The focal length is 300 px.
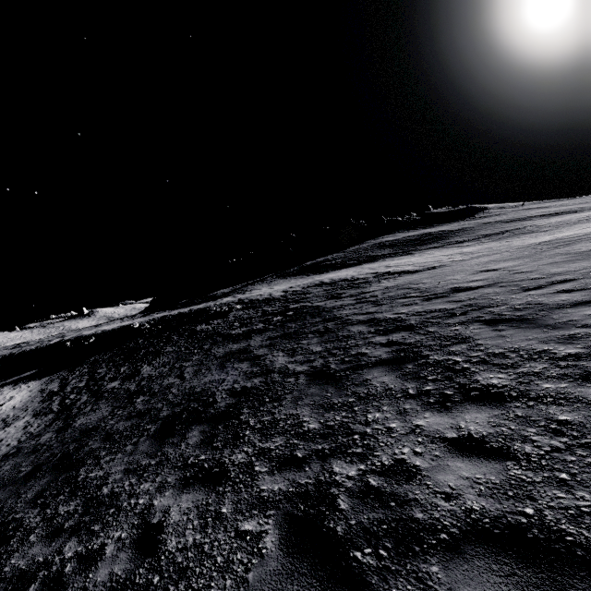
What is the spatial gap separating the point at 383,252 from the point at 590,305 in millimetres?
40111

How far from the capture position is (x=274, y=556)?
288 cm

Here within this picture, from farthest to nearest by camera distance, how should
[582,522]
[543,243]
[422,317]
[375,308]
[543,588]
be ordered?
1. [543,243]
2. [375,308]
3. [422,317]
4. [582,522]
5. [543,588]

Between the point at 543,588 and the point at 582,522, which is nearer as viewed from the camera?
the point at 543,588

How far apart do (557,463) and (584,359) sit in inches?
87.8

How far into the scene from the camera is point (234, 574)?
9.38 feet

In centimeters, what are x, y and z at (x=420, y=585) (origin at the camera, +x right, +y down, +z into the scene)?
(93, 215, 219)

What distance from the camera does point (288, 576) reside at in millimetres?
2635

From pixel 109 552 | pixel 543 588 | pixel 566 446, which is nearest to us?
pixel 543 588

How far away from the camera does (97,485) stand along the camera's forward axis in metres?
5.89

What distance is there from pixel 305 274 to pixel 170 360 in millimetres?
28837

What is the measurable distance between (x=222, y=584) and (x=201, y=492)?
1.69 meters

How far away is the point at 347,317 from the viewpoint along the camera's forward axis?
11.9m

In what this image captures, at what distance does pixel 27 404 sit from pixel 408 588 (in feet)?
75.3

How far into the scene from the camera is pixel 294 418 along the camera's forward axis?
5484 millimetres

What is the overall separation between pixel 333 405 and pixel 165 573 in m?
3.20

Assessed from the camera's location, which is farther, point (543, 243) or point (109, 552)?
point (543, 243)

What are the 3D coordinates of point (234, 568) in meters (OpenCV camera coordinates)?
(-0.61, 2.70, 2.93)

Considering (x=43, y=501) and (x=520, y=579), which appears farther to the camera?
(x=43, y=501)

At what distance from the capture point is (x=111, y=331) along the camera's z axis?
3219 cm

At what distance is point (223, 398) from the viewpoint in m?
7.97

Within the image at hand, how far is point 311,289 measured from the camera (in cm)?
2606

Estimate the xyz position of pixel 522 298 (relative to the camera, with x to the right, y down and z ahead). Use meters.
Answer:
(5.63, 0.08, 7.34)
